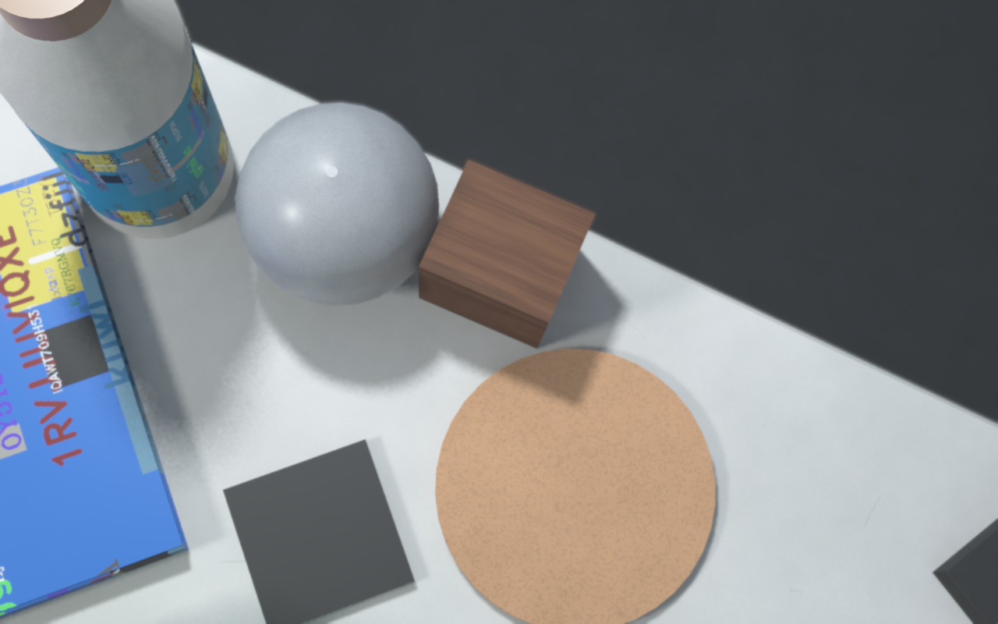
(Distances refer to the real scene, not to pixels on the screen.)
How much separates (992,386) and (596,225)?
1.277 ft

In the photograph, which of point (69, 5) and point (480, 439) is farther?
point (480, 439)

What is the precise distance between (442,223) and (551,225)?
3.5 cm

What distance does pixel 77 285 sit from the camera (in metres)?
0.45

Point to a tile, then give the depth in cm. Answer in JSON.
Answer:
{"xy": [318, 536], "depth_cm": 44.0}

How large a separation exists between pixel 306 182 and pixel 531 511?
5.30 inches

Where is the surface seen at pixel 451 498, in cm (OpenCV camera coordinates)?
(-1.6, 6.3, 44.6)

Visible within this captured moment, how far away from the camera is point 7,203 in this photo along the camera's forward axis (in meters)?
0.45

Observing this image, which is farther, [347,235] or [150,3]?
[347,235]

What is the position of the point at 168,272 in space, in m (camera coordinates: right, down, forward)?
(-0.116, -0.014, 0.462)

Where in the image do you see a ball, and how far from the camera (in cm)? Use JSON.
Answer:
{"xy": [337, 203], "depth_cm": 40.3}

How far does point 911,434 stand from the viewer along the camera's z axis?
0.47 metres

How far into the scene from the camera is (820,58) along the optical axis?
4.168 ft

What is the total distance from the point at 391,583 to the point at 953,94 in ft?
3.29

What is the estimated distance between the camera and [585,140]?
1237 mm

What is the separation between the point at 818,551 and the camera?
17.86 inches

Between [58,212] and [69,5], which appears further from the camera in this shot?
[58,212]

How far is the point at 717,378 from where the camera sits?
46.5 cm

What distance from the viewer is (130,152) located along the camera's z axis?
1.257 ft
